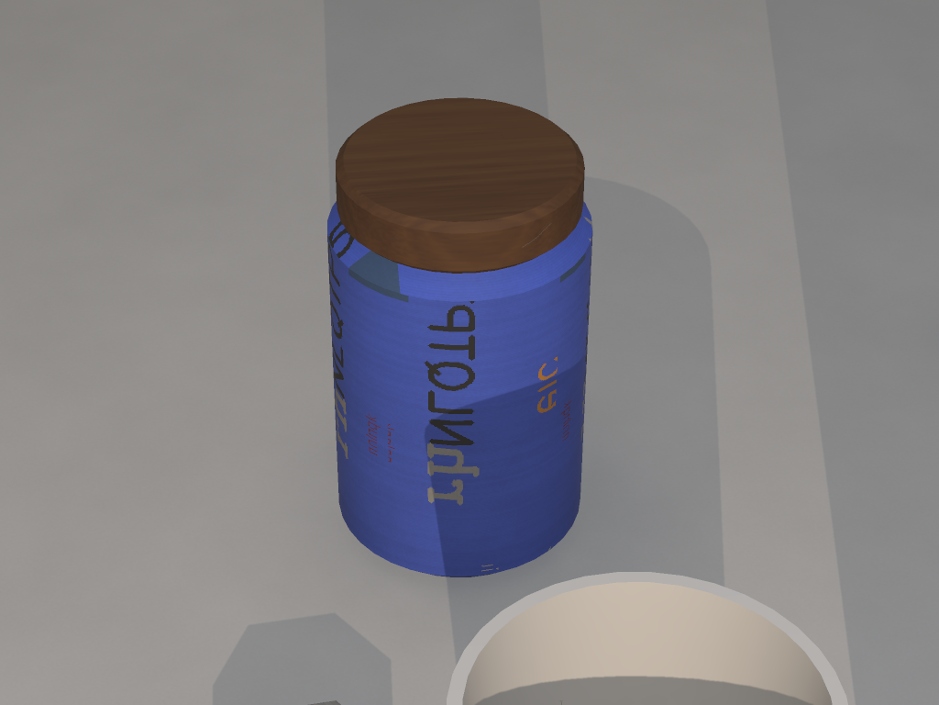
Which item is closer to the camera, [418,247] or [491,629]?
[491,629]

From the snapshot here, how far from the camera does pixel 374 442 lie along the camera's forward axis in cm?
55.4

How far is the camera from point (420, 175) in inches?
20.66

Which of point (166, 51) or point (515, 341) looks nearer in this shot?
point (515, 341)

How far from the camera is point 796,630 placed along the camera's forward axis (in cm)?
41.6

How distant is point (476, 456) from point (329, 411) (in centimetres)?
10.1

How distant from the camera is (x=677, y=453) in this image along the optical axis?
0.622m

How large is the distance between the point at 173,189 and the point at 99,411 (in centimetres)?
12.3

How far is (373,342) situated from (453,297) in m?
0.029

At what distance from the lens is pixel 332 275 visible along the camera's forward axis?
1.775 feet

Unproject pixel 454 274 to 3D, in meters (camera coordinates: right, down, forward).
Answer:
(-0.004, -0.019, 0.518)

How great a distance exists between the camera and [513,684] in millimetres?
426

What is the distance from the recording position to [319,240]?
711mm

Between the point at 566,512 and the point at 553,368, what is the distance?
0.055m

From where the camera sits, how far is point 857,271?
0.697 meters

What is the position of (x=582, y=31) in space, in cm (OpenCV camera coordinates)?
(4.4, -12.5, 82.6)

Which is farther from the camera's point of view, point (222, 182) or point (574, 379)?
point (222, 182)

